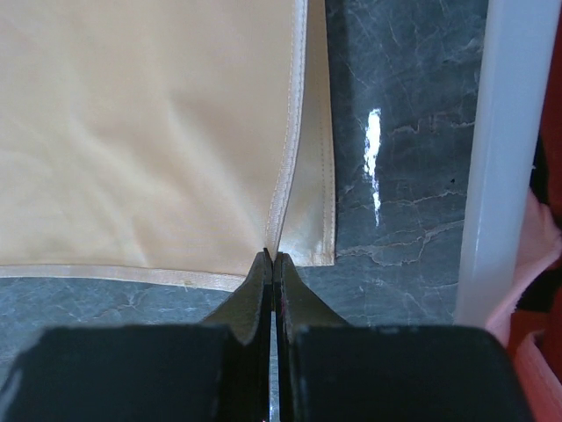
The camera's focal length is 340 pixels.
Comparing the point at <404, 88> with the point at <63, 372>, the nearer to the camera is the point at <63, 372>.
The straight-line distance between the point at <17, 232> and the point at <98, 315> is 0.084 m.
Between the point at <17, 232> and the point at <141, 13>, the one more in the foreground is the point at <141, 13>.
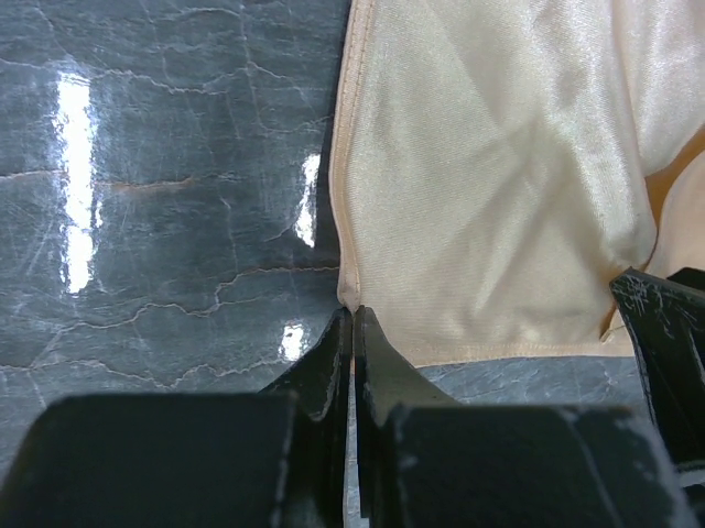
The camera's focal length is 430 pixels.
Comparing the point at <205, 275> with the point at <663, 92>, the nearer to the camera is the point at <205, 275>.
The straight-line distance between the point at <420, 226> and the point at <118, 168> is 0.098 m.
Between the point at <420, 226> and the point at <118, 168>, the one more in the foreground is the point at <118, 168>.
